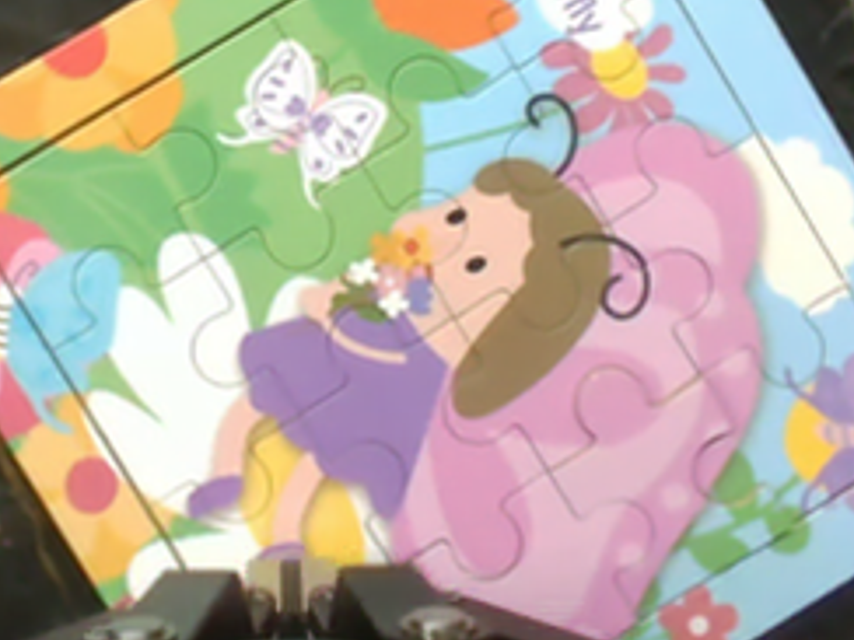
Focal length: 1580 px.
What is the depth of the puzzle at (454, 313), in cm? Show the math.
Physical size ~ 14.6 cm
Endpoints: (69, 540), (814, 102)
Apparent size = sqrt((814 - 69)**2 + (540 - 102)**2) = 864 px
Depth = focal length * physical size / apparent size = 1580 * 14.6 / 864 = 26.7 cm
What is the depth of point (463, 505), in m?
0.268
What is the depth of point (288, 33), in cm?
26.4
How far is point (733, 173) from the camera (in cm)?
27.1
